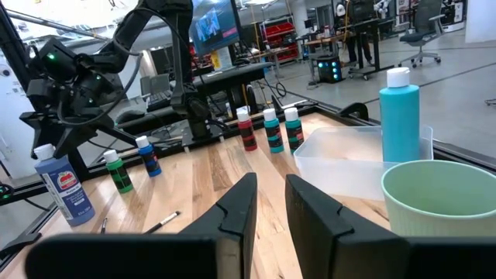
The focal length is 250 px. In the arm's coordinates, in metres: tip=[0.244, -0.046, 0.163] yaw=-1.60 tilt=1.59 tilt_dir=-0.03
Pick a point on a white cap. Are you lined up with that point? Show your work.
White cap: pixel (398, 74)
Where the gripper would land, going straight down: below the picture
Error right in the picture ≈ 0.180 m
Error up in the picture ≈ 0.228 m
Picture right, in the arm's axes = (cos(yaw), sin(yaw)) = (cos(-1.60), sin(-1.60)) = (-0.029, -1.000)
Picture up, in the arm's axes = (-sin(yaw), cos(yaw)) = (1.000, -0.029)
Move = error right × picture right + error up × picture up = 0.180 × (-0.029, -1.000) + 0.228 × (1.000, -0.029) = (0.223, -0.187) m
Target = tip + move = (0.244, -0.046) + (0.223, -0.187) = (0.467, -0.233) m
Distance to move = √(0.223² + (-0.187)²) = 0.291 m
Lined up (within 0.02 m)? 0.291 ≥ 0.02, so no
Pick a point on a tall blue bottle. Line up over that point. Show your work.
Tall blue bottle: pixel (398, 96)
Where the gripper would land, going straight down: below the picture
Error right in the picture ≈ 0.171 m
Error up in the picture ≈ 0.214 m
Picture right, in the arm's axes = (cos(yaw), sin(yaw)) = (cos(-1.60), sin(-1.60)) = (-0.029, -1.000)
Picture up, in the arm's axes = (-sin(yaw), cos(yaw)) = (1.000, -0.029)
Move = error right × picture right + error up × picture up = 0.171 × (-0.029, -1.000) + 0.214 × (1.000, -0.029) = (0.209, -0.177) m
Target = tip + move = (0.244, -0.046) + (0.209, -0.177) = (0.453, -0.223) m
Distance to move = √(0.209² + (-0.177)²) = 0.274 m
Lined up before moving (within 0.02 m)? 0.274 ≥ 0.02, so no
